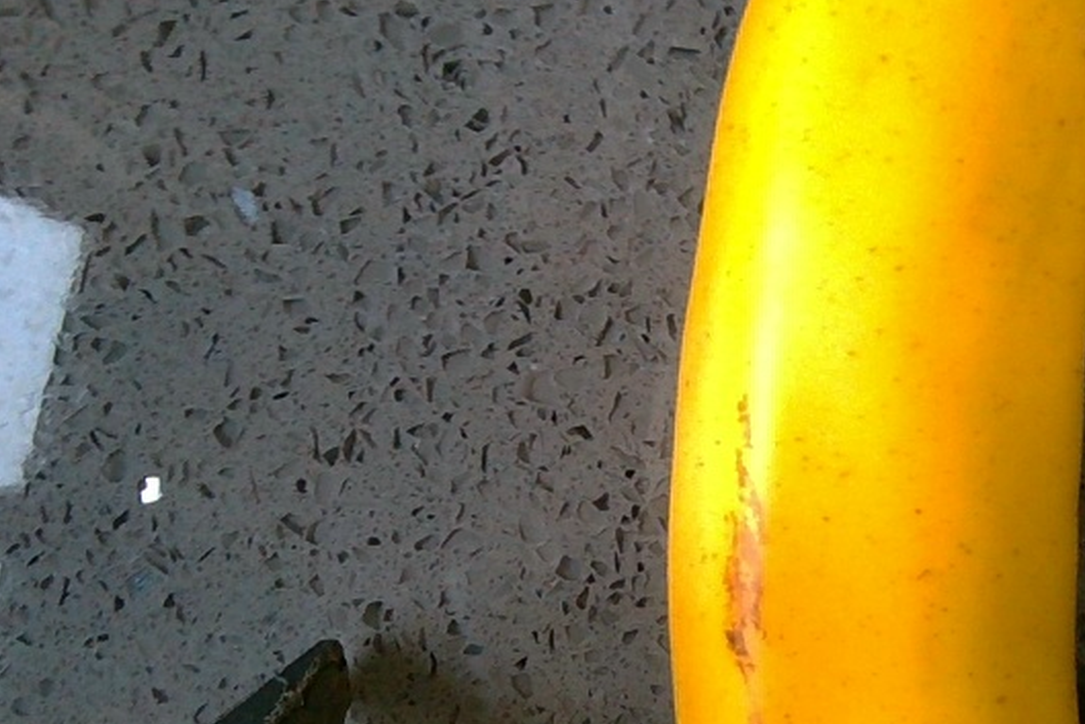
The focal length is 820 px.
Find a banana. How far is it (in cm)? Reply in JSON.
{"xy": [880, 368], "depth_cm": 7.1}
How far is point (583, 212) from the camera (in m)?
0.104
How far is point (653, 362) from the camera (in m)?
0.104
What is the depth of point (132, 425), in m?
0.101
